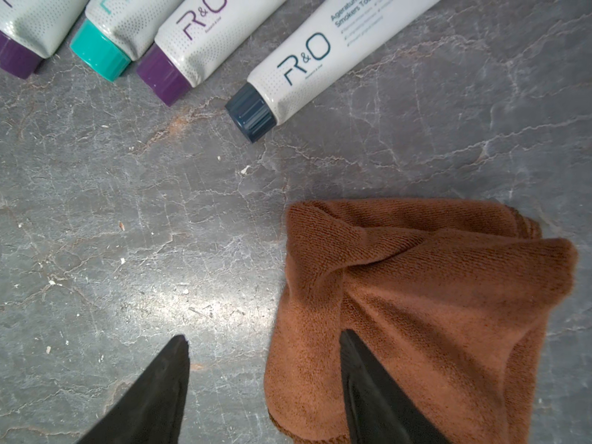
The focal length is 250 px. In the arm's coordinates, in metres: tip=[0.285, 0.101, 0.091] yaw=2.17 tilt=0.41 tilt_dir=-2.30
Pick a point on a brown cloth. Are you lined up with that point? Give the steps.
Brown cloth: at (443, 278)
Going straight down, the gripper lands at: (275, 285)
Error right in the image ≈ 0.095 m
Error up in the image ≈ 0.016 m
Image right, in the arm's axes = (cos(yaw), sin(yaw)) = (cos(2.17), sin(2.17)) = (-0.564, 0.826)
Image up, in the arm's axes = (-sin(yaw), cos(yaw)) = (-0.826, -0.564)
Move = error right * image right + error up * image up = 0.095 * (-0.564, 0.826) + 0.016 * (-0.826, -0.564) = (-0.067, 0.069) m
Goal = tip + move = (0.285, 0.101) + (-0.067, 0.069) = (0.218, 0.170) m
Length of the move = sqrt((-0.067)^2 + 0.069^2) = 0.096 m
Lined up (within 0.02 m)? 0.096 >= 0.02, so no
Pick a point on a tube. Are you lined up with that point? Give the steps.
Tube: at (347, 28)
Going straight down, the gripper lands at: (275, 285)
Error right in the image ≈ 0.040 m
Error up in the image ≈ 0.141 m
Image right, in the arm's axes = (cos(yaw), sin(yaw)) = (cos(2.17), sin(2.17)) = (-0.564, 0.826)
Image up, in the arm's axes = (-sin(yaw), cos(yaw)) = (-0.826, -0.564)
Move = error right * image right + error up * image up = 0.040 * (-0.564, 0.826) + 0.141 * (-0.826, -0.564) = (-0.139, -0.046) m
Goal = tip + move = (0.285, 0.101) + (-0.139, -0.046) = (0.146, 0.055) m
Length of the move = sqrt((-0.139)^2 + (-0.046)^2) = 0.146 m
Lined up (within 0.02 m)? 0.146 >= 0.02, so no
